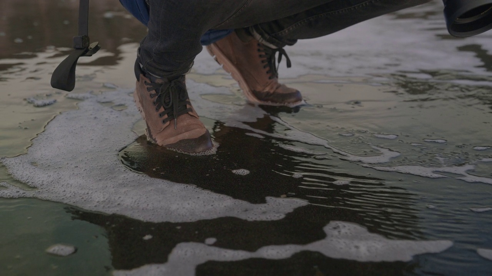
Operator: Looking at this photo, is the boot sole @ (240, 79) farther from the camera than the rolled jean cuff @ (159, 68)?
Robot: Yes.
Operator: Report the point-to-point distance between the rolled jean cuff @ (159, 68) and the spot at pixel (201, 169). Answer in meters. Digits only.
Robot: 0.22
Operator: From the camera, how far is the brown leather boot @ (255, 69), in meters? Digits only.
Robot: 1.57
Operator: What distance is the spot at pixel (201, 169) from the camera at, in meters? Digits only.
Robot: 1.23
